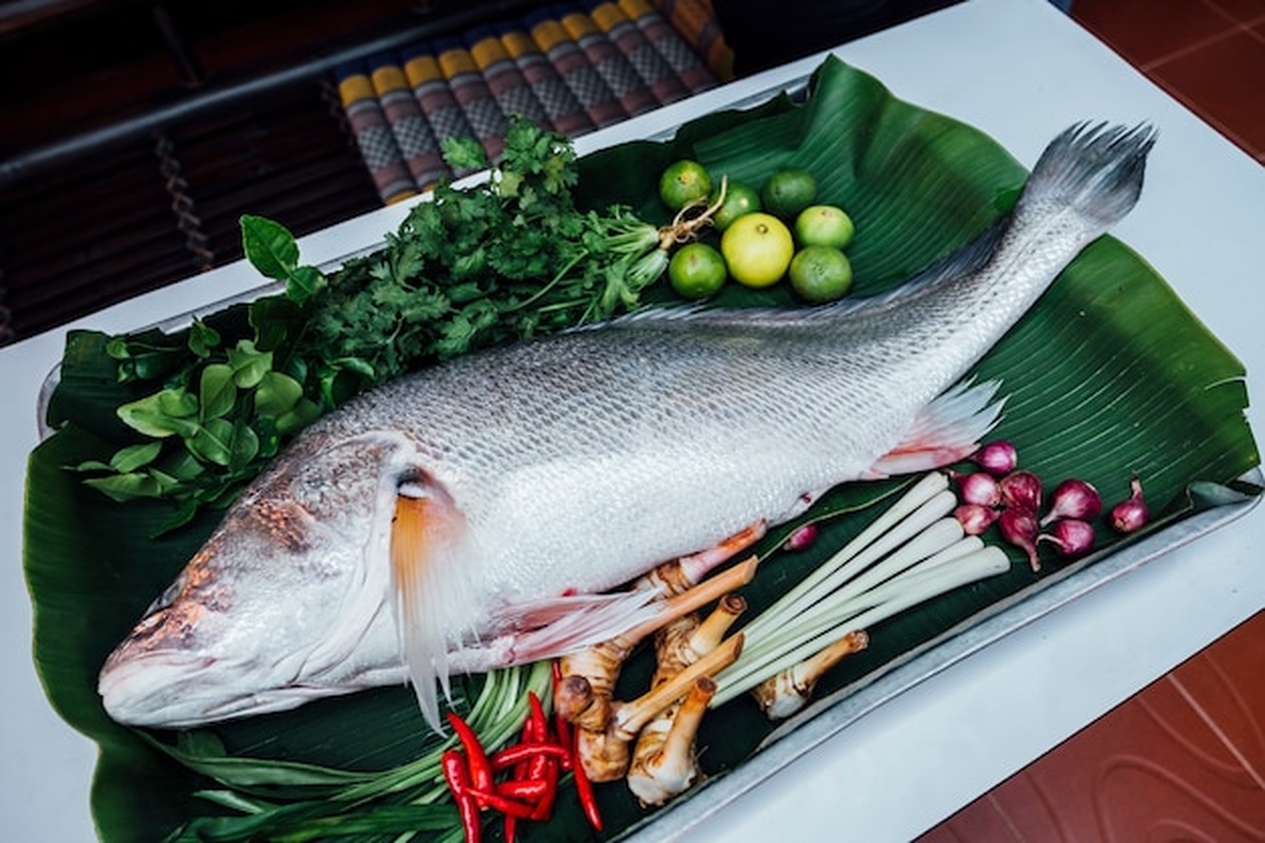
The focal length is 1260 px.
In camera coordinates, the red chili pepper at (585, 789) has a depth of 26 inches.
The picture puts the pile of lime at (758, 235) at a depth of 33 inches.
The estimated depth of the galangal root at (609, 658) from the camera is 27 inches.
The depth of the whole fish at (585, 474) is 28 inches.
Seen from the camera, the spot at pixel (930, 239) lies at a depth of 34 inches.
